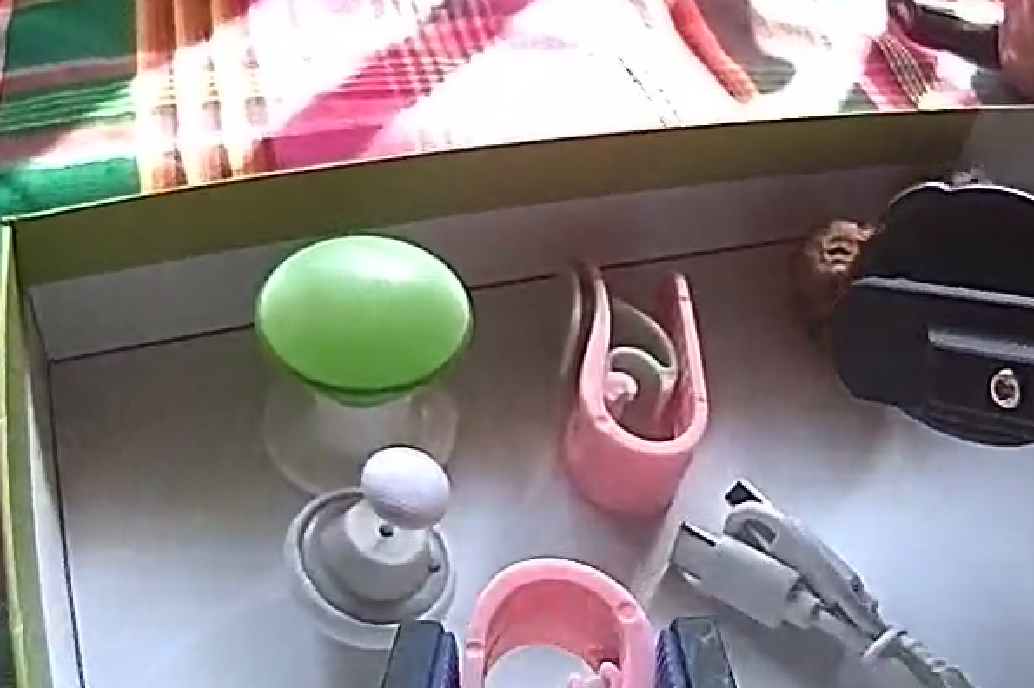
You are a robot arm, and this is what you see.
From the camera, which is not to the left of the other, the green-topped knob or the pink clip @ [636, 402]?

the pink clip

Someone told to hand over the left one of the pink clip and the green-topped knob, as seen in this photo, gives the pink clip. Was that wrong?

yes

